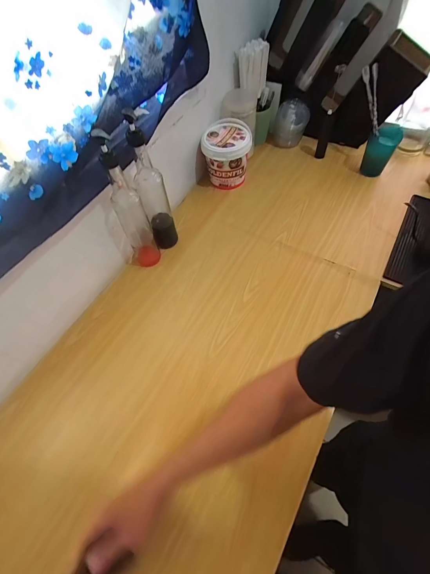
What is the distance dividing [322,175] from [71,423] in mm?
889

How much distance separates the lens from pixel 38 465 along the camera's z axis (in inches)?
21.27

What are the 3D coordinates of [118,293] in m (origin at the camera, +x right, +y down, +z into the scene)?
(-0.233, 0.015, 0.696)

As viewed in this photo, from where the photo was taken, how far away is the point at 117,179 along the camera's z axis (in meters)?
0.521

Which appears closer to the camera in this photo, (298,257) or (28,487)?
(28,487)

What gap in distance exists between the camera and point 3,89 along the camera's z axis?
38.0cm

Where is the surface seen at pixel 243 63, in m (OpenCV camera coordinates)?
(0.074, -0.583, 0.752)

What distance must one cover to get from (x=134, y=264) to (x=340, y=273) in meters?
0.500

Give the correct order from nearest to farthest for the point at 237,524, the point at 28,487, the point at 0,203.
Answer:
the point at 0,203 < the point at 237,524 < the point at 28,487

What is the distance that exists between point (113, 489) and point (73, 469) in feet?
0.285

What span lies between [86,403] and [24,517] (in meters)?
0.198

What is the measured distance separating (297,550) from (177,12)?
1.570 metres

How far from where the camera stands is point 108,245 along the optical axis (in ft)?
2.122

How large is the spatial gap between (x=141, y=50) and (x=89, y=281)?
465mm

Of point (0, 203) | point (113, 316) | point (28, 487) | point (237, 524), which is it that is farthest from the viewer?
point (113, 316)

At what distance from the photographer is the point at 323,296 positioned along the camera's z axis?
2.079ft

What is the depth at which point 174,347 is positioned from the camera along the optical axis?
2.237 feet

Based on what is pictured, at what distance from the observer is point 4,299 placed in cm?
54.3

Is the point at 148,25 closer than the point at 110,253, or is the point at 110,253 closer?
the point at 148,25

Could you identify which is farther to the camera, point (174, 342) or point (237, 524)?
point (174, 342)

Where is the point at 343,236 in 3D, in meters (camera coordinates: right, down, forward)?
(0.332, -0.130, 0.745)

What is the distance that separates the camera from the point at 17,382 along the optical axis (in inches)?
22.83

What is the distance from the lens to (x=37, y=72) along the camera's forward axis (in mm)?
402
